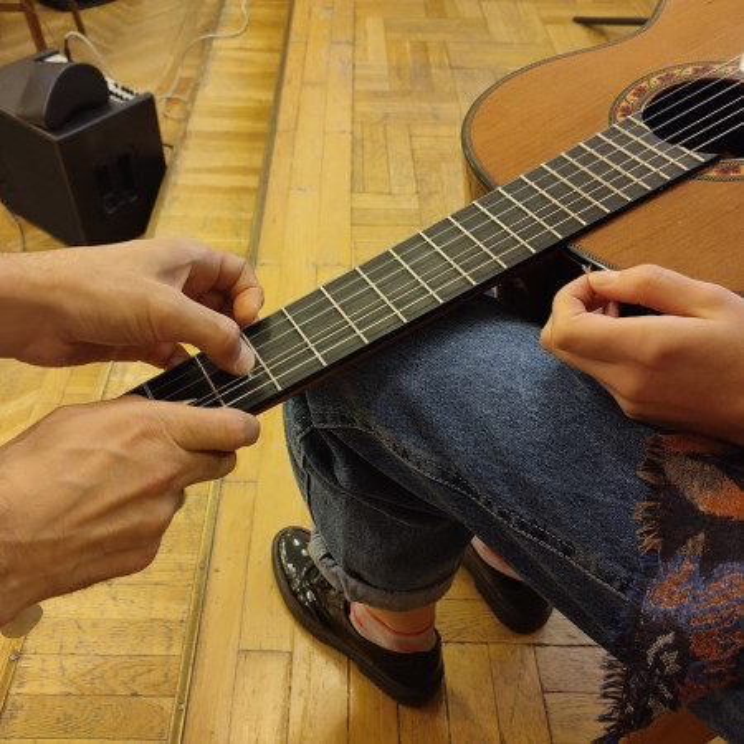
### What's the camera depth reading for the fretboard? Tell me briefly.
Maybe 82.1 cm.

### What is the depth value of the point at (x=270, y=361)? Tell me briefly.
Approximately 78.3 cm.

### Of the point at (x=104, y=437) and the point at (x=716, y=65), which one is farther from the camera? Answer in a sentence.
The point at (x=716, y=65) is further away.

### Along the viewing direction, how far away is the fret wire at (x=612, y=164)? Answer in a sentence.
It's roughly 88.4 cm from the lens.

### What's the distance from my viewpoint to the point at (x=629, y=228)? Tell me briefly.
84.5 cm.

### Measure how far the point at (x=104, y=437) and the fret wire at (x=612, y=164) are from each other. Tell me briefly.
Straight line: 44.9 cm.

